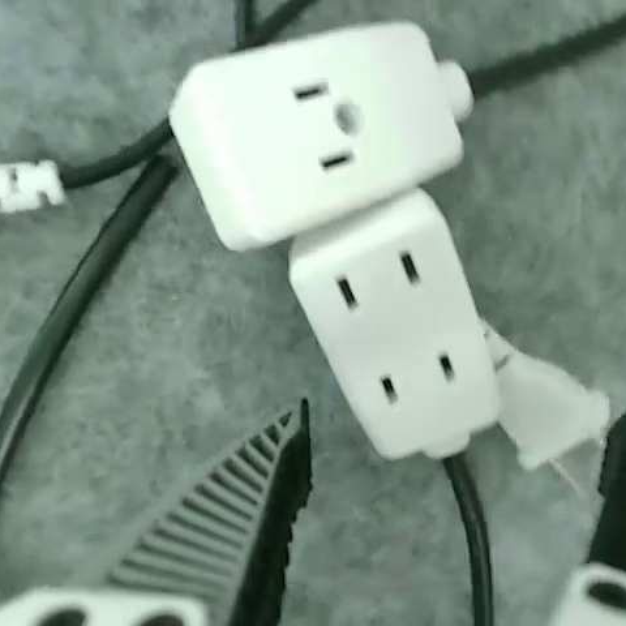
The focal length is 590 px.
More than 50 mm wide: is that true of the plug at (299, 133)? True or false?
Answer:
false
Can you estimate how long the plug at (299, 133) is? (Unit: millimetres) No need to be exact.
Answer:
59 mm
